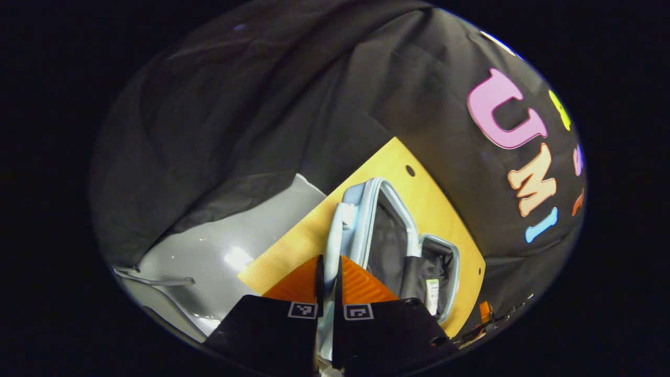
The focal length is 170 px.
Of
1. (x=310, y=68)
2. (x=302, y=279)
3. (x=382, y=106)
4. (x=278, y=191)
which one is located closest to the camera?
(x=302, y=279)

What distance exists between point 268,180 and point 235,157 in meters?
0.298

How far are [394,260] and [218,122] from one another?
0.570m

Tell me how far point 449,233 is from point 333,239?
0.644 metres

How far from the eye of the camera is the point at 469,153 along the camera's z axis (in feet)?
1.596

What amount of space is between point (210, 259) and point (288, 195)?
0.704m

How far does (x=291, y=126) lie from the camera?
657mm

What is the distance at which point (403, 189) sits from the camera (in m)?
0.514

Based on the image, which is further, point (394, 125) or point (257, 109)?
point (394, 125)

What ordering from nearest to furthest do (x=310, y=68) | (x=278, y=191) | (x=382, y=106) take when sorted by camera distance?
1. (x=310, y=68)
2. (x=382, y=106)
3. (x=278, y=191)

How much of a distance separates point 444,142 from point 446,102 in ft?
0.604

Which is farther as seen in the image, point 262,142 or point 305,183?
point 305,183

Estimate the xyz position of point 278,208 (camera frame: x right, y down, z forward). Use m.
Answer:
(-0.365, 0.127, 1.032)

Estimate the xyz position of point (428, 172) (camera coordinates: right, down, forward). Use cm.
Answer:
(43.1, -9.7, 67.7)

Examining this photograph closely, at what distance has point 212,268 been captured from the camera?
66.9 cm

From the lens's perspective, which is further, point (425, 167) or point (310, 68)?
point (425, 167)

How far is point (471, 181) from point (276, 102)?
32.99 inches

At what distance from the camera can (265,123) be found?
0.527 metres

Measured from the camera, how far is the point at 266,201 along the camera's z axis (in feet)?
3.301

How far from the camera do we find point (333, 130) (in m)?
0.782

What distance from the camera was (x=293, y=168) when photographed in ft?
3.015

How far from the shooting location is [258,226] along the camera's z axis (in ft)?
3.037

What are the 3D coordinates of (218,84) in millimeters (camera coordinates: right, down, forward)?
(-263, -272, 230)
